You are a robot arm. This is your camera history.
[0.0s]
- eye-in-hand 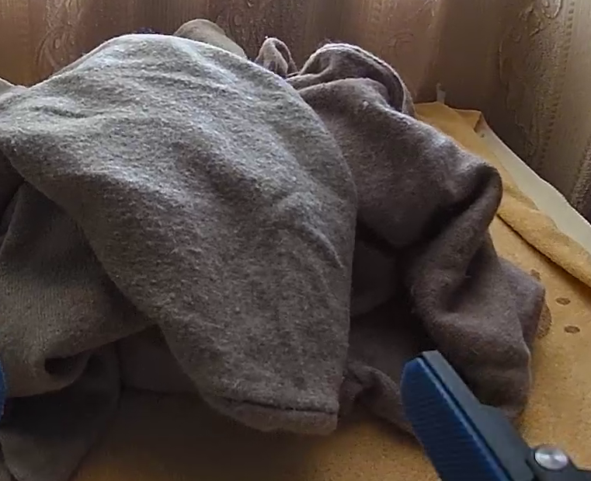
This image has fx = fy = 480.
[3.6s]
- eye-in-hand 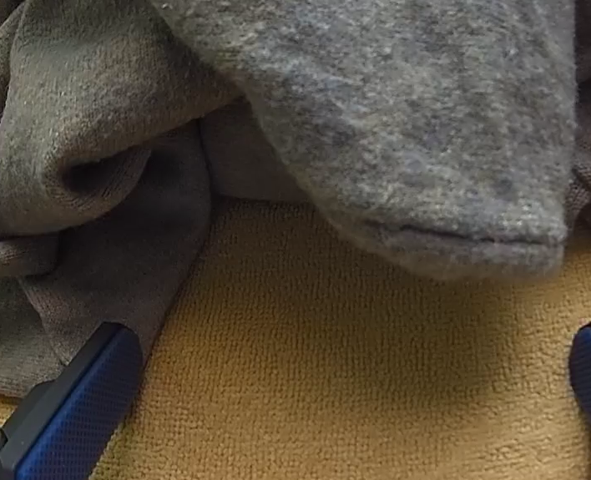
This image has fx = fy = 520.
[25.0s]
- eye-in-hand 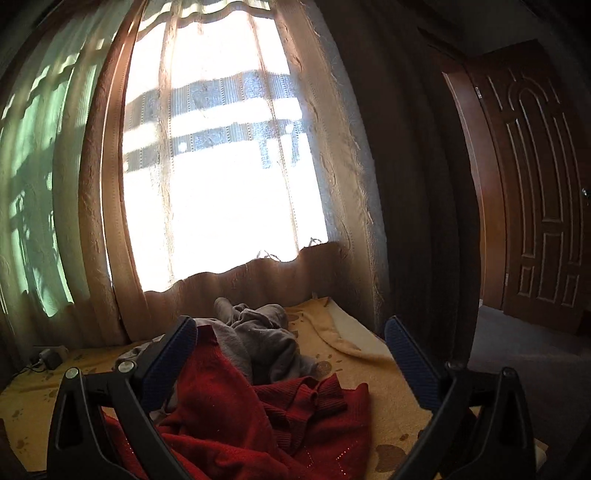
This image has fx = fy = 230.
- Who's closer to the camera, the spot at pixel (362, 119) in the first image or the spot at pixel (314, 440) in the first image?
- the spot at pixel (314, 440) in the first image
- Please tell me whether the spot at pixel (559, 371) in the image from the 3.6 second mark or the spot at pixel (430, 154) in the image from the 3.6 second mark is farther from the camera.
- the spot at pixel (559, 371) in the image from the 3.6 second mark
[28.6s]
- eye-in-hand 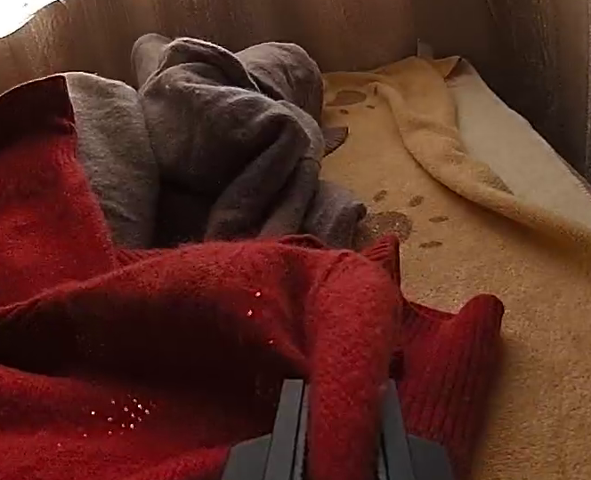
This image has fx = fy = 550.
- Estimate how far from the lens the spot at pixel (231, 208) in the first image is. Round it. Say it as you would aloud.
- seventeen centimetres
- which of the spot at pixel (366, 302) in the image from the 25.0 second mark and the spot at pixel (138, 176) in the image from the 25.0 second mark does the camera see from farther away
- the spot at pixel (366, 302) in the image from the 25.0 second mark
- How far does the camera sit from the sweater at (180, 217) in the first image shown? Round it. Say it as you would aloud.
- fifteen centimetres
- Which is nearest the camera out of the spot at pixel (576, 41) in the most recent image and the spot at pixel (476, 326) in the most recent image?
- the spot at pixel (476, 326) in the most recent image
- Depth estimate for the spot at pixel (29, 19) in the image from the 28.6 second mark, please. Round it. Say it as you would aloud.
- forty-nine centimetres
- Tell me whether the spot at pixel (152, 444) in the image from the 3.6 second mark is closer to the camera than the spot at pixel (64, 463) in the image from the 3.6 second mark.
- no
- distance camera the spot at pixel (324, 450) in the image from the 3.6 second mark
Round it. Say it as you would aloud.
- eleven centimetres
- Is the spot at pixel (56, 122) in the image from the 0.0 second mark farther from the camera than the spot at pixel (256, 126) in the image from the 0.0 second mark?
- no
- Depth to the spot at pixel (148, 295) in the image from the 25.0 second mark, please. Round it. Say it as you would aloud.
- fifty-four centimetres
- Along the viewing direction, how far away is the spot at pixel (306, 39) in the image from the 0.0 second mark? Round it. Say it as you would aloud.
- forty-four centimetres
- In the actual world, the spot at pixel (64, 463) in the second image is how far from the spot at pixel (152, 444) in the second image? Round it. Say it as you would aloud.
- three centimetres
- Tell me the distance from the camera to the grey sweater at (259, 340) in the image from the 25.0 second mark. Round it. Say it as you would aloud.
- thirty-seven centimetres
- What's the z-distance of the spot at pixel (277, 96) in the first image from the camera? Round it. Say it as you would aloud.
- twenty-one centimetres
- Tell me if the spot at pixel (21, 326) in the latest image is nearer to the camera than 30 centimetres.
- yes
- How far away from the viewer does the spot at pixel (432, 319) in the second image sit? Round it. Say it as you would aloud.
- twelve centimetres
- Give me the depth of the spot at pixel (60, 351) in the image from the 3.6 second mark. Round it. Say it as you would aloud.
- eleven centimetres
